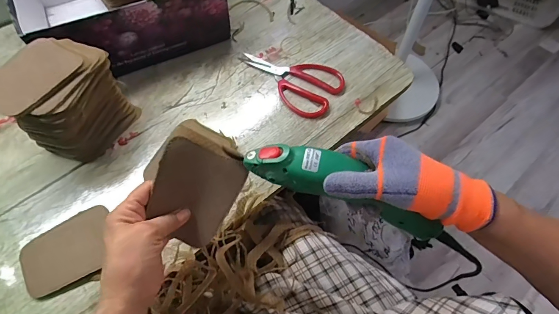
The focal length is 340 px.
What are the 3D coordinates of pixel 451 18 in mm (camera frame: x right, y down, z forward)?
(776, -626, 1530)

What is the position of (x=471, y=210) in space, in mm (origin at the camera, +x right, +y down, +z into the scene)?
(168, 47, 297)

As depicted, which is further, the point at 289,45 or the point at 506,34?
the point at 506,34

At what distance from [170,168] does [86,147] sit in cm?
22.1

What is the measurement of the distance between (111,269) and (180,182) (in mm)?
101

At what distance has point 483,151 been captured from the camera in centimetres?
116.4

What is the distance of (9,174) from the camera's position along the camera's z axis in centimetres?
50.0

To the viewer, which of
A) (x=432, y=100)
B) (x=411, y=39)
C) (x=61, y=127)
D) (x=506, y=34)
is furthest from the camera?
(x=506, y=34)

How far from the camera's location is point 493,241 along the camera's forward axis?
316 millimetres

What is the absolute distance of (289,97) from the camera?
568 mm

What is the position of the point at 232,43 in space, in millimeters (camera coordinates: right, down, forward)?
(-90, -216, 645)

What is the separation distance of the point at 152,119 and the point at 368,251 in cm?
61.3

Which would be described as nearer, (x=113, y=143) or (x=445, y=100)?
(x=113, y=143)

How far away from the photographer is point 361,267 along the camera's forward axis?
1.591 ft

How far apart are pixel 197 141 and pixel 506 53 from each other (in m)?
1.550

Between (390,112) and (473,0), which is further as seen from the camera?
(473,0)

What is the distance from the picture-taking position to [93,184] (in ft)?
1.597

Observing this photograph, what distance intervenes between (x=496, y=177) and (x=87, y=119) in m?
1.201

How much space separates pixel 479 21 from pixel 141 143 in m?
1.605

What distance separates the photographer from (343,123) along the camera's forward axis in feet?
1.781

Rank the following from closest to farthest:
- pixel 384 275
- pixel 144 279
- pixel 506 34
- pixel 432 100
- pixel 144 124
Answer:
pixel 144 279
pixel 384 275
pixel 144 124
pixel 432 100
pixel 506 34

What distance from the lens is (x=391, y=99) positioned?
56.9 centimetres

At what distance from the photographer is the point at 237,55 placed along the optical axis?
0.627 metres
